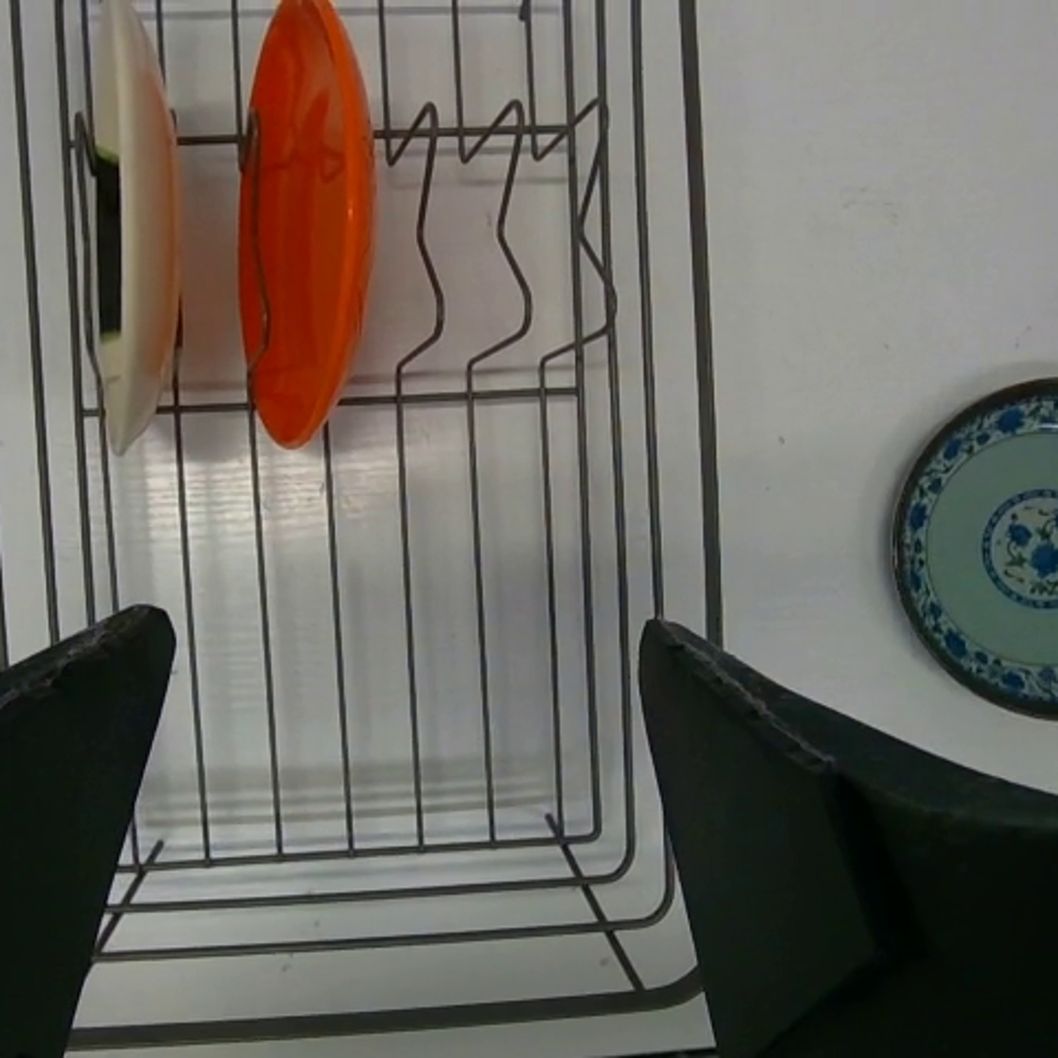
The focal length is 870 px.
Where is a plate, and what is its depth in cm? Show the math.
Location: (1019, 501)
Endpoints: (1016, 386), (1016, 708)
Apparent span = 708 - 386 = 322 px
Real span ~ 14.7 cm
Distance from the camera = focal length * real span / apparent span = 870 * 14.7 / 322 = 39.7 cm
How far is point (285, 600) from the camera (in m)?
0.380
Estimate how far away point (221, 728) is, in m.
0.381
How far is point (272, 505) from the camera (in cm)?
37.8
